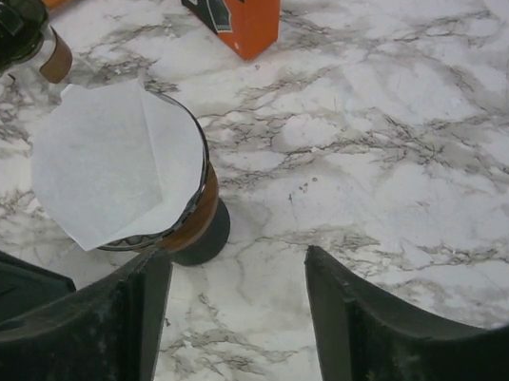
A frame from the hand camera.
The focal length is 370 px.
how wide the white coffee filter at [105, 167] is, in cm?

10.8 cm

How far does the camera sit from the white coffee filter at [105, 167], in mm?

226 mm

